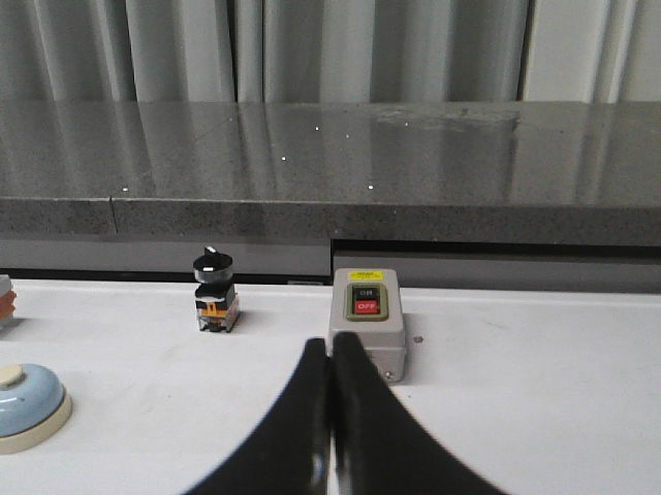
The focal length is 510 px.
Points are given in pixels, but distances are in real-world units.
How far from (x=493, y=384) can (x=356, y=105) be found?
73.9 cm

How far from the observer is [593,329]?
46.5 cm

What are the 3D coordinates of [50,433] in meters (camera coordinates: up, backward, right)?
(-0.137, -0.354, -0.191)

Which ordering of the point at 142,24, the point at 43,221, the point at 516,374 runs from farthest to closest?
the point at 142,24 → the point at 43,221 → the point at 516,374

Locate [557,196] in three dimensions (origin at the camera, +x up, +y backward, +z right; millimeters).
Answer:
(39, -506, 227)

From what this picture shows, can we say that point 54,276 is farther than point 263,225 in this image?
Yes

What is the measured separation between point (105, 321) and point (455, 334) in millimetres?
328

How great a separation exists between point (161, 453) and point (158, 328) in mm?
153

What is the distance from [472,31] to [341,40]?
26.9 centimetres

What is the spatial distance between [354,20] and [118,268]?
73.9 centimetres

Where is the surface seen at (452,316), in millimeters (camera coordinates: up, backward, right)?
(-77, -487, 120)

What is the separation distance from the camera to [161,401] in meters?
0.39

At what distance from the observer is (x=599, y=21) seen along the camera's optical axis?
0.97m

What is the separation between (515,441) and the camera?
0.35 meters

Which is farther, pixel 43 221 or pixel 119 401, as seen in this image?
pixel 43 221

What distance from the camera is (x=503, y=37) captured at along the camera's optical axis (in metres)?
1.02

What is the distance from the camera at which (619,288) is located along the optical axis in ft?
1.72

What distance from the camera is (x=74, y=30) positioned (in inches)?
43.33

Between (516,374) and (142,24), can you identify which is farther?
(142,24)

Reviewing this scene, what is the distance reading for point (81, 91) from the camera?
1150 millimetres

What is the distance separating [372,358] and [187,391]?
0.480 feet

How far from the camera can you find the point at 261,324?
0.48 meters

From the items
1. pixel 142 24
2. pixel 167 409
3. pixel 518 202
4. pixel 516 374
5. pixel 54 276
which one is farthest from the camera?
pixel 142 24
